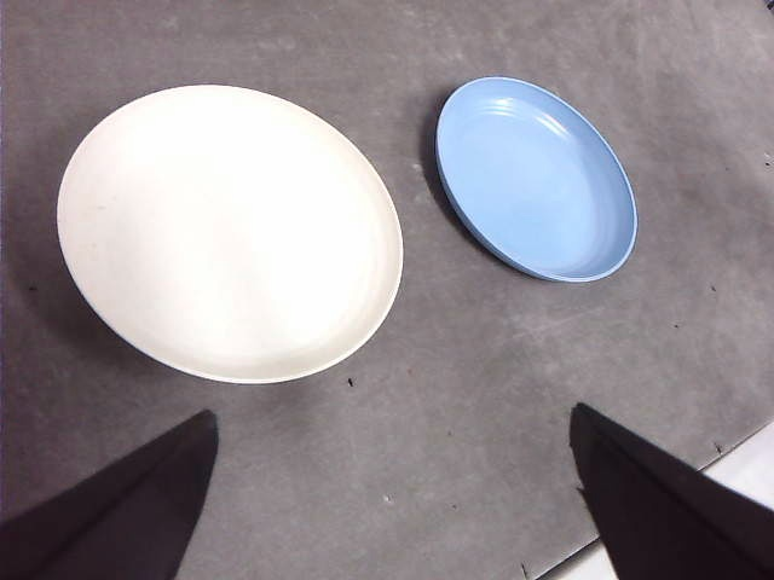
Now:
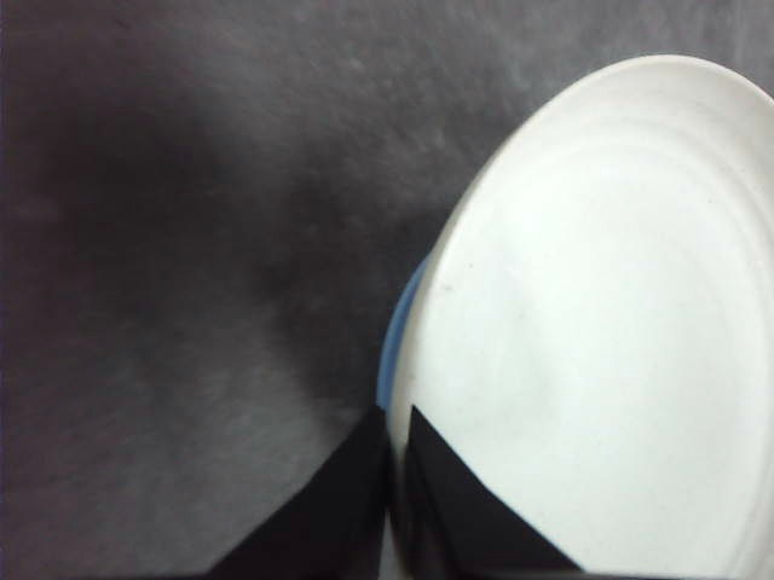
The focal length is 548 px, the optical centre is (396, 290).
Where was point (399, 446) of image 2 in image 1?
on the gripper
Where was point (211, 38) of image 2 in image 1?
out of view
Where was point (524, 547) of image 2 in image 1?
on the gripper
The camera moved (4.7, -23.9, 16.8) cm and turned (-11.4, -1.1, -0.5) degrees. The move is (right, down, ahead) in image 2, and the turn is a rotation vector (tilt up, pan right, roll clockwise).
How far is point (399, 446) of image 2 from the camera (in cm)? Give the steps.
Same point in image 1: it moves with the camera, so can't triangulate
Estimated depth ~ 10.6 cm
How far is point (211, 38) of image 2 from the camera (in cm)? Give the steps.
Same point in image 1: out of view, so can't triangulate
Estimated depth ~ 25.7 cm
